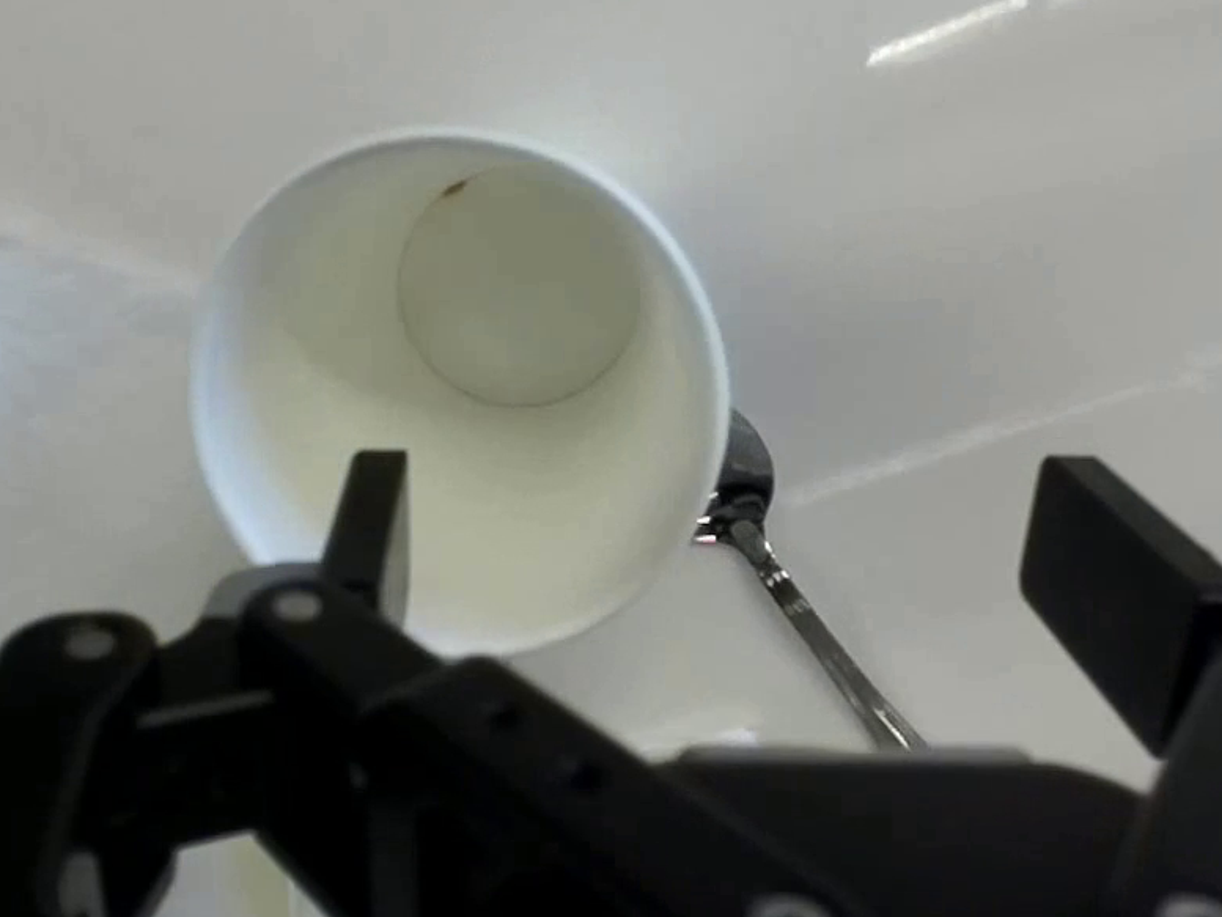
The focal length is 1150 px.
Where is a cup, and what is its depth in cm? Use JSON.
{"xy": [466, 414], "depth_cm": 30.2}
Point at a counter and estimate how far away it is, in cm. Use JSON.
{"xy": [944, 235], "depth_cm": 27.8}
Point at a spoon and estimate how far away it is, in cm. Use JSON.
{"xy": [812, 611], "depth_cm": 30.4}
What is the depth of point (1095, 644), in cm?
14.2
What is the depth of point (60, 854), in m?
0.083
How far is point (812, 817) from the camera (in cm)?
8.9
